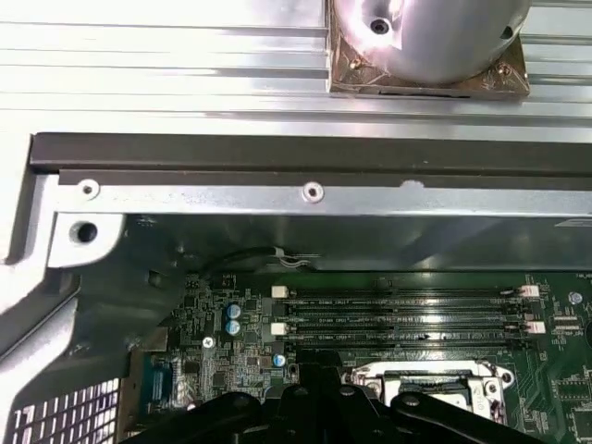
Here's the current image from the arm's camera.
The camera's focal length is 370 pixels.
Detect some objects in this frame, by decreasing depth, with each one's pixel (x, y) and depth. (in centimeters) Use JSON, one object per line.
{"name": "green motherboard", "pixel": [245, 332], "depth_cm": 22.0}
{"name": "blue capacitor", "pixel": [233, 311], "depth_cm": 21.5}
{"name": "blue capacitor", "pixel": [232, 327], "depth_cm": 21.3}
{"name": "blue capacitor", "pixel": [279, 360], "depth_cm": 21.0}

